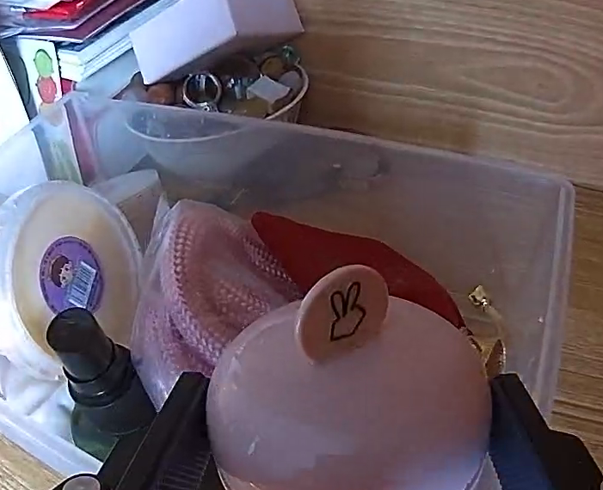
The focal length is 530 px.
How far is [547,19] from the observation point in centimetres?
24.4

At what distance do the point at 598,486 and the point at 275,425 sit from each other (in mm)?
57

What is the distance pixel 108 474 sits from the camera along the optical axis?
8.0 centimetres

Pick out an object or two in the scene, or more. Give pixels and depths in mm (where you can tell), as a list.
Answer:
- dark spray bottle (97, 362): 123 mm
- clear plastic box (562, 284)
- round pink dome-shaped gadget (347, 439): 90 mm

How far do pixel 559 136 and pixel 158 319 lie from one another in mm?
252

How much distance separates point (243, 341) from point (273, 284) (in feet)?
0.175

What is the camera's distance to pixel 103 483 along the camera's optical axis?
7.7cm

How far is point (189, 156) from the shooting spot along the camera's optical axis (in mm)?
267

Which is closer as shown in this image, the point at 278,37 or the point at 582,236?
the point at 582,236

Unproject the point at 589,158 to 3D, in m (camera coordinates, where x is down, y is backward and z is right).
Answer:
(-0.053, -0.282, 0.171)

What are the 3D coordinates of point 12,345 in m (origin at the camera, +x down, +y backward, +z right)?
(0.031, -0.150, -0.093)

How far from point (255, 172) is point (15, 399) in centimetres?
14.8

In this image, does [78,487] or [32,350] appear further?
[32,350]

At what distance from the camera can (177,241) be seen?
0.149 meters

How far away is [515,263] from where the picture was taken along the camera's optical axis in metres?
0.214

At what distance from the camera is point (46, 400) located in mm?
158

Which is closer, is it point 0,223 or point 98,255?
point 0,223

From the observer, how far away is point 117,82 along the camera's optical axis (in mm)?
293
